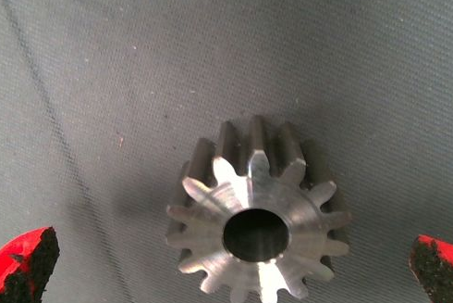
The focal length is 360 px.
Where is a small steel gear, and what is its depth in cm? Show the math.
Location: (263, 245)
Edge pixels: (217, 141), (289, 293)
Apparent span = sqrt((289 - 217)^2 + (293 - 141)^2) = 168 px
True span: about 3.9 cm
Depth = focal length * true span / apparent span = 360 * 3.9 / 168 = 8.4 cm
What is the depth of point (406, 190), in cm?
10.3
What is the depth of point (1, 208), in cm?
12.1
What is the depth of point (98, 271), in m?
0.128
